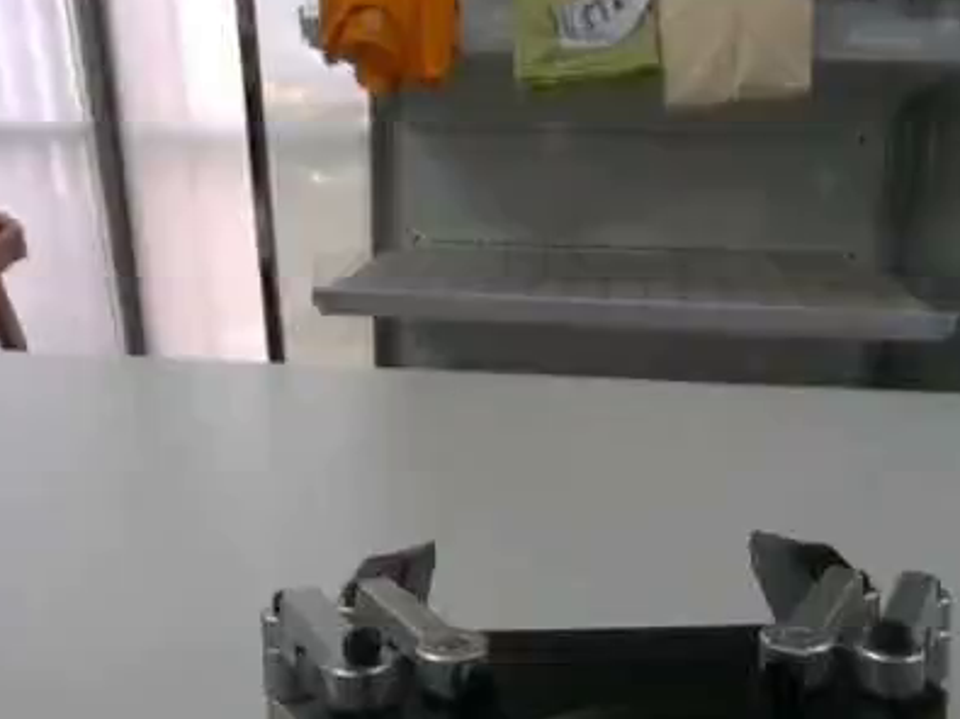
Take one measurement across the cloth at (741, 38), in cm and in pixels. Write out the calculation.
True size: about 18.8 cm
Edge pixels: (662, 38), (812, 38)
Size in the image = 812 - 662 = 150 px
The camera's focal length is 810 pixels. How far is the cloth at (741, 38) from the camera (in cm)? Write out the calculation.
Distance from the camera = focal length * true size / size in the image = 810 * 18.8 / 150 = 101.5 cm
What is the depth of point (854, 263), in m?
1.394
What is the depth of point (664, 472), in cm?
44.6
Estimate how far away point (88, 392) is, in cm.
55.3
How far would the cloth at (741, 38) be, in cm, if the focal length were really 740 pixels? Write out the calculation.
Distance from the camera = focal length * true size / size in the image = 740 * 18.8 / 150 = 92.7 cm
